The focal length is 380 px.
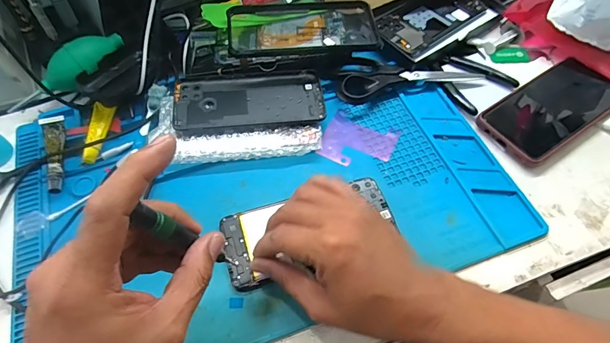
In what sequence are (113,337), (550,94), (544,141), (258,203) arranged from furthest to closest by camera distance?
(544,141) → (550,94) → (258,203) → (113,337)

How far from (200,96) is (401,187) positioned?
23.9 cm

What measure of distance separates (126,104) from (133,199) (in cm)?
27.3

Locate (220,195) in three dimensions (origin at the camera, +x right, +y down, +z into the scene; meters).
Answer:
(-0.085, 0.024, 0.382)

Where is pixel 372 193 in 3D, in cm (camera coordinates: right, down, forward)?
(6.6, 2.2, 37.8)

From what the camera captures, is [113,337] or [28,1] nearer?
[113,337]

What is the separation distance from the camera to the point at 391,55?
1.554 ft

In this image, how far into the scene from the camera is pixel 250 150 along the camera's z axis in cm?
39.5

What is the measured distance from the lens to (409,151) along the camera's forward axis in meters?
0.417

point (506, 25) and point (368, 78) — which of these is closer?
point (368, 78)

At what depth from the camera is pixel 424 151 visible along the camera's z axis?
1.370 ft

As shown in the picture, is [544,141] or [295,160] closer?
[295,160]

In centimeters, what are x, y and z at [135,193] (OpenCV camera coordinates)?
(-8.7, 1.1, 19.2)

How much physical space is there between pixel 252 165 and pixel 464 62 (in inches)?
11.40

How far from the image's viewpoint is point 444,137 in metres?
0.422

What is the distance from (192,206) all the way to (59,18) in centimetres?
27.0

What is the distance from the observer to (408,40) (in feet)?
1.576

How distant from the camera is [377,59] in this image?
18.96 inches

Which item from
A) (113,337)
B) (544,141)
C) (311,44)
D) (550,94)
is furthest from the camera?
(544,141)

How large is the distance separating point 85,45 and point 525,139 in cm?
84.5

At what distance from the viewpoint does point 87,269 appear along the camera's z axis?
0.181 metres

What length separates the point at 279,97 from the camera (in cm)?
42.8

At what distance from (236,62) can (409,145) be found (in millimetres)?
215
